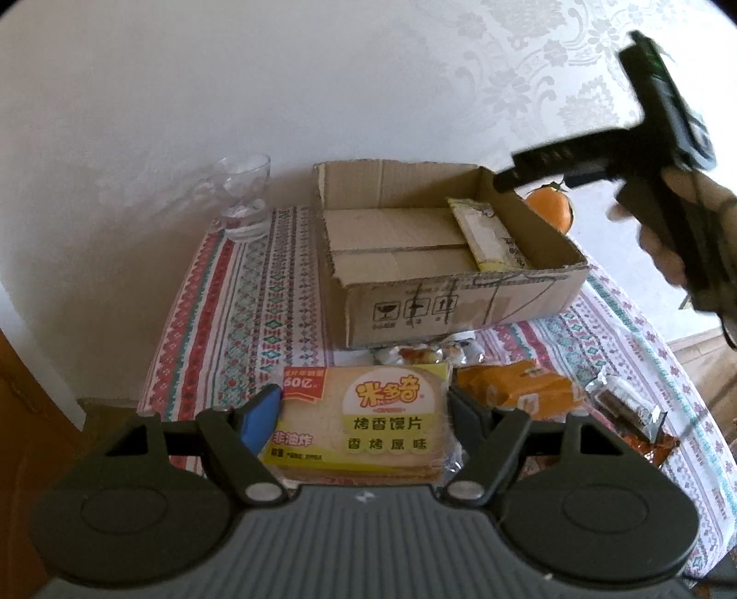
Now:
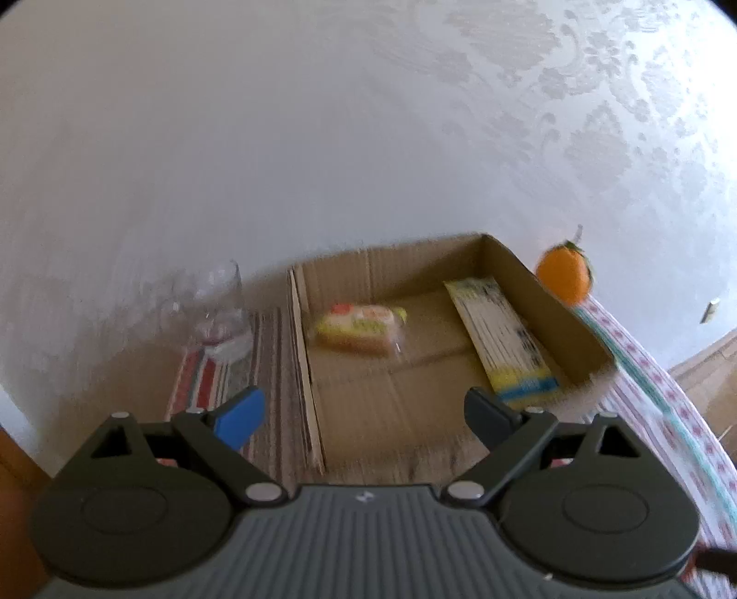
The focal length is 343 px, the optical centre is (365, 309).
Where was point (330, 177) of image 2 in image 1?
[359, 96]
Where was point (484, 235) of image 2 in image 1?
[482, 167]
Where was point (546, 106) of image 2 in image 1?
[547, 70]
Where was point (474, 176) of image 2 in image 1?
[478, 116]
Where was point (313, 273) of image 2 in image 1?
[334, 172]
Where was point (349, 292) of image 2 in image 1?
[362, 195]
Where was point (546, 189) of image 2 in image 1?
[540, 138]
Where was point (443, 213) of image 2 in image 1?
[449, 141]
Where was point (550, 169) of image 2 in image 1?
[544, 122]
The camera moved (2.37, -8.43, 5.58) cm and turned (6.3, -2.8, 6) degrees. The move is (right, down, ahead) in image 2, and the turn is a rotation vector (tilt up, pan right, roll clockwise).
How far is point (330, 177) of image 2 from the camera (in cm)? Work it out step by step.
Same point in image 1: (359, 96)
Lens distortion: too large to triangulate
Depth by eye: about 35.0 cm
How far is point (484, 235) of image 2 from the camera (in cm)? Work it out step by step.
Same point in image 1: (482, 167)
Lens distortion: too large to triangulate
Depth by eye: about 40.3 cm
